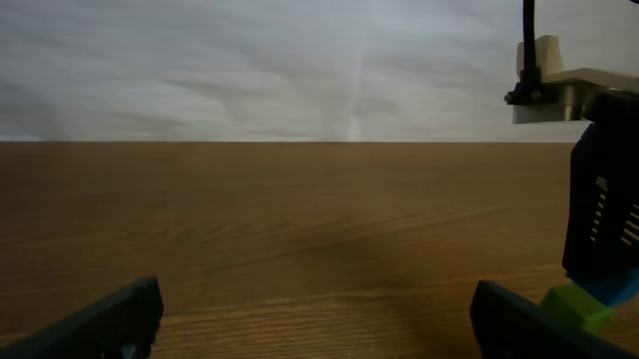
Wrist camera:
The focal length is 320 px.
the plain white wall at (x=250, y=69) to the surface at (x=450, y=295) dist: 47 cm
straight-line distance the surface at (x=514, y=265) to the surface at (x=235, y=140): 50 cm
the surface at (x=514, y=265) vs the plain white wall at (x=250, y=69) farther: the plain white wall at (x=250, y=69)
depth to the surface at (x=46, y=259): 33 cm
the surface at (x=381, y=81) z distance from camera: 63 cm
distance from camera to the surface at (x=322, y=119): 64 cm
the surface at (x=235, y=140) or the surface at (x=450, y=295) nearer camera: the surface at (x=450, y=295)
